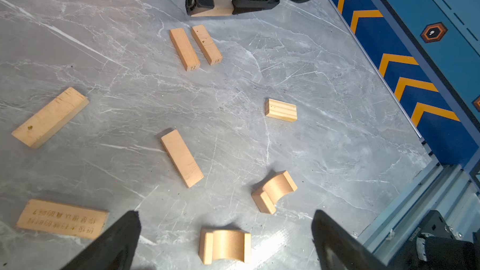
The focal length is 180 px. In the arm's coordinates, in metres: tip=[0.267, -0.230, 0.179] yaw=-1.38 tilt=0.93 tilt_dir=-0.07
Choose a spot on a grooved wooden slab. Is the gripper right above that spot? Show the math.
Grooved wooden slab: at (45, 216)
Spot straight below the gripper: (184, 211)
Offset right in the picture: about -0.143 m
Offset up in the picture: about -0.001 m
Picture right, in the arm's axes = (cos(yaw), sin(yaw)) = (cos(-1.38), sin(-1.38)) = (0.190, -0.982)
Picture up, in the arm's axes = (-sin(yaw), cos(yaw)) = (0.982, 0.190)
Move = offset right * picture right + offset up * picture up = -0.143 * (0.190, -0.982) + (-0.001) * (0.982, 0.190) = (-0.028, 0.140) m
New position = tip + move = (0.267, -0.230) + (-0.028, 0.140) = (0.239, -0.090) m
Length of the move = sqrt((-0.028)^2 + 0.140^2) = 0.143 m
Lined up (within 0.02 m)? 0.143 >= 0.02, so no
